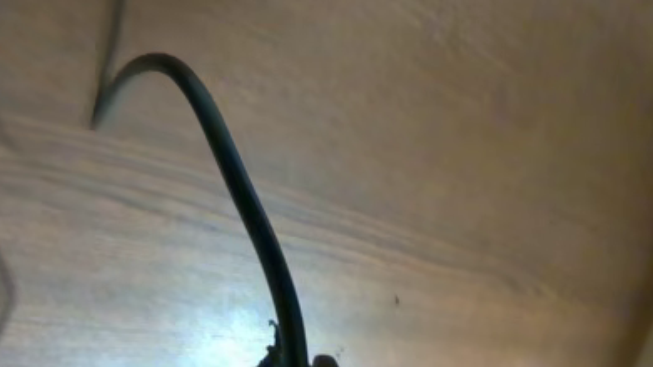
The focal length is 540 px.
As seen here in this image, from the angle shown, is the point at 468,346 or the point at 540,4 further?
the point at 468,346

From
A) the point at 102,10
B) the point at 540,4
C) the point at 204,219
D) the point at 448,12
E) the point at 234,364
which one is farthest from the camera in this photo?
the point at 540,4

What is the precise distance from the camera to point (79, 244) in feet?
0.905

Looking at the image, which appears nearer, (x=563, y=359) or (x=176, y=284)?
(x=176, y=284)

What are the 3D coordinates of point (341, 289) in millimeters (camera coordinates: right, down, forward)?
(11, 78, 401)

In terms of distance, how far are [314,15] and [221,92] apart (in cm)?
7.4

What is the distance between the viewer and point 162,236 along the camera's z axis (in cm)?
30.3

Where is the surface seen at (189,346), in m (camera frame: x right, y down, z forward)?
(-0.086, 0.102, 0.335)

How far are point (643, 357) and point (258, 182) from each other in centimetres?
75.8

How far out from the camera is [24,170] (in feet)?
0.822

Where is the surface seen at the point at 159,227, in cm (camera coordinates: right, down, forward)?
(-9.4, 2.5, 30.0)

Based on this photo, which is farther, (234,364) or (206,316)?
(234,364)

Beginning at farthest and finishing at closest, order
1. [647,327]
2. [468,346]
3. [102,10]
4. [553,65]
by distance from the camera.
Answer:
[647,327]
[468,346]
[553,65]
[102,10]

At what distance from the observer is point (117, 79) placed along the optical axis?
0.265 metres

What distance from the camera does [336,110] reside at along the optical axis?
351 millimetres

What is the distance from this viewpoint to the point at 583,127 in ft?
1.758

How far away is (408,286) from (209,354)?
0.578ft

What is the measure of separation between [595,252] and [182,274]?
506mm

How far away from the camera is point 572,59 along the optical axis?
491 mm

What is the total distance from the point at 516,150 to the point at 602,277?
0.937 feet

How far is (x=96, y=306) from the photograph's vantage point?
0.290 meters

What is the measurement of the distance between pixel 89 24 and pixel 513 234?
412mm

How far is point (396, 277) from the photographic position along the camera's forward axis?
0.434 m
